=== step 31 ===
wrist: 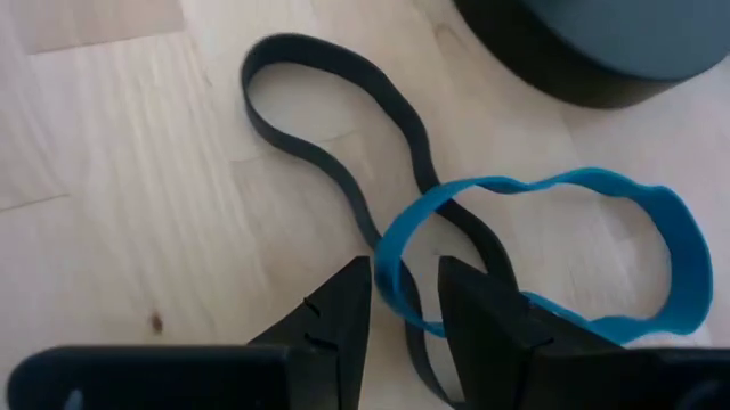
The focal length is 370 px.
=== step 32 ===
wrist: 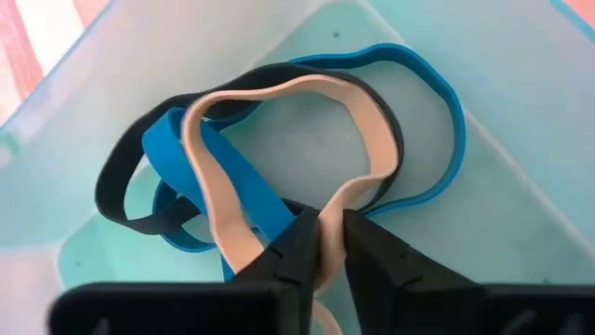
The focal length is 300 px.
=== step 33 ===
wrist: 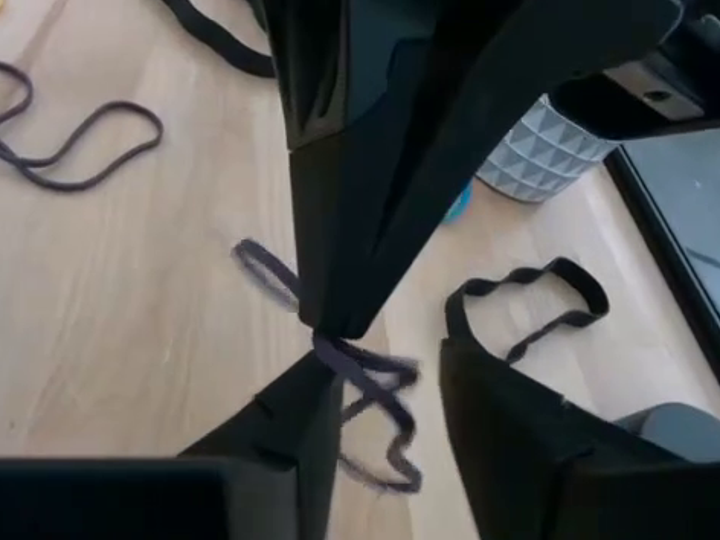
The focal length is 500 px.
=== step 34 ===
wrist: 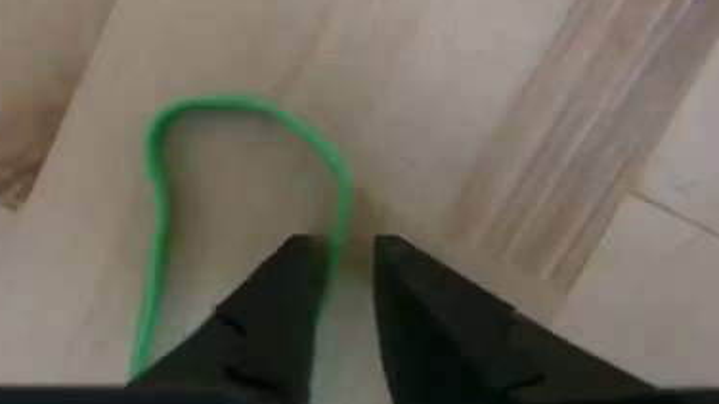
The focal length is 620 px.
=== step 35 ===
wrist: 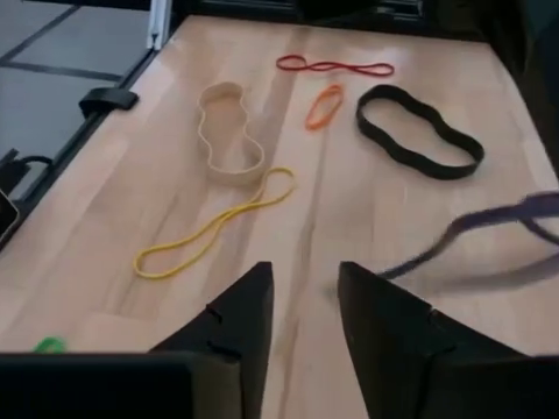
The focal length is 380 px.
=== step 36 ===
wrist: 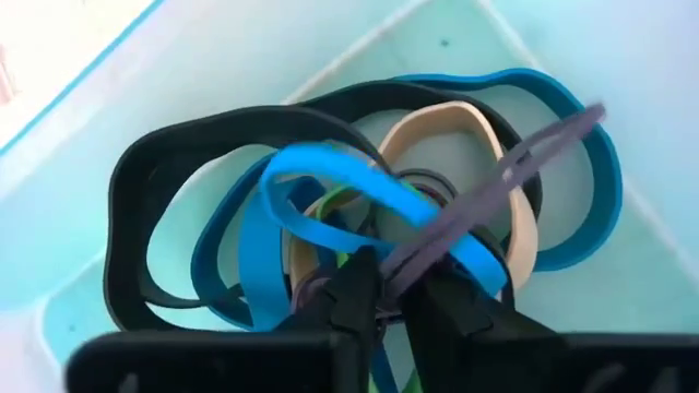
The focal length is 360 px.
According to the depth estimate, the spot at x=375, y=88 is 11.6 cm from the camera.
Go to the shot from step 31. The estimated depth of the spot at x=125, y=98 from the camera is 11.9 cm.
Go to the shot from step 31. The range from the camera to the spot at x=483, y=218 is 14.5 cm.
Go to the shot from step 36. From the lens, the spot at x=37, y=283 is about 16.4 cm away.
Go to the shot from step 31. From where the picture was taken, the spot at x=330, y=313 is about 6.9 cm away.
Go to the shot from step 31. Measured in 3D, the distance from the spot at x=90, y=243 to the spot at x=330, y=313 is 8.6 cm.
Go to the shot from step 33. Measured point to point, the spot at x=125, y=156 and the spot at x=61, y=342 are 9.7 cm apart.
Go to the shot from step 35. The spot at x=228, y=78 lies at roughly 44.3 cm from the camera.
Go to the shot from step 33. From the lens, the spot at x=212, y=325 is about 20.4 cm away.
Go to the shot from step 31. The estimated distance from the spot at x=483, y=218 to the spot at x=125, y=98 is 13.3 cm.
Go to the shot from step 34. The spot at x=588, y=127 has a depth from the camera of 10.5 cm.
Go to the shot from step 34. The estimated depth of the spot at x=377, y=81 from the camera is 10.1 cm.
